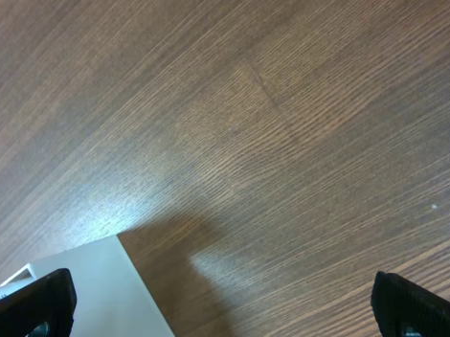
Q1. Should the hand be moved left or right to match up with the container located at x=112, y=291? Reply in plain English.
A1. To bring the tool in line with the container located at x=112, y=291, nudge it left.

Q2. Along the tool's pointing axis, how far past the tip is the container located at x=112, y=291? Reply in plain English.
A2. In the pointing direction, the distance still to close between the jaws and the container located at x=112, y=291 is 14.5 centimetres.

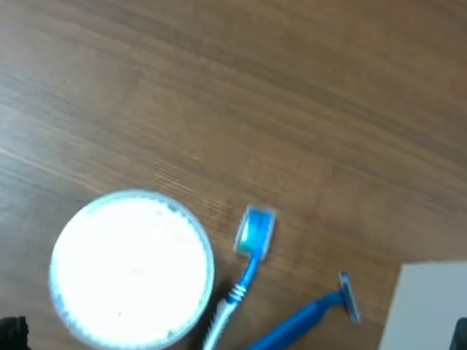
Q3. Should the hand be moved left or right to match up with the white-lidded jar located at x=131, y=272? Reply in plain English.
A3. To bring the tool in line with the white-lidded jar located at x=131, y=272, nudge it left.

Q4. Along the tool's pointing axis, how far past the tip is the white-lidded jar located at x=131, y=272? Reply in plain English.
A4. In the pointing direction, the distance still to close between the jaws and the white-lidded jar located at x=131, y=272 is 11.0 centimetres.

